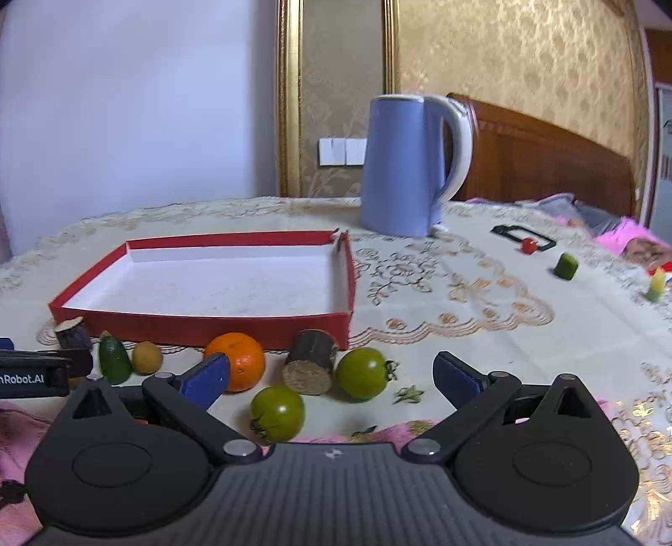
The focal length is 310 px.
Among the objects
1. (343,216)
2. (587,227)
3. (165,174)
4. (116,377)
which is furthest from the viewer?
(587,227)

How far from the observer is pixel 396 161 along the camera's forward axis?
447mm

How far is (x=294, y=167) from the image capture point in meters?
0.916

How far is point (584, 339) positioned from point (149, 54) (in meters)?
1.283

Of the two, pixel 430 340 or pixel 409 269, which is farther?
pixel 409 269

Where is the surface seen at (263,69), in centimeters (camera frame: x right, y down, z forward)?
(-22.9, -69.0, 83.8)

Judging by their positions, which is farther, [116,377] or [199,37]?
[199,37]

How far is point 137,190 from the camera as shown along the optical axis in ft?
2.939

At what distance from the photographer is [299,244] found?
0.393 metres

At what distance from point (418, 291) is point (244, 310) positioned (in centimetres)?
18.0

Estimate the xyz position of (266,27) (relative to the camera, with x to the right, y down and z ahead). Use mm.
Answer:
(-221, -836, 771)

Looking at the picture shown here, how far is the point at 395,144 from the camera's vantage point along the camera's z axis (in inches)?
17.21

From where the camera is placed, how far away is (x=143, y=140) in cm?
83.5

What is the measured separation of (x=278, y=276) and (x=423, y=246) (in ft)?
0.732

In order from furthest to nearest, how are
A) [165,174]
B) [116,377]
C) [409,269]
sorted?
[165,174] > [409,269] > [116,377]

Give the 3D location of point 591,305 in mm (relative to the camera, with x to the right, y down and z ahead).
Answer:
(320, 31, 291)

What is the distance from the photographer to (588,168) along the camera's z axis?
119.3cm

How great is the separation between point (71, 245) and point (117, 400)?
653mm

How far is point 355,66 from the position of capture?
0.832m

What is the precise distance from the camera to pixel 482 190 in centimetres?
102.7

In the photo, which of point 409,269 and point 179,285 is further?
point 409,269

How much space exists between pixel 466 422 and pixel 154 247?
0.437m

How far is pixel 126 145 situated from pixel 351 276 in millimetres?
1004
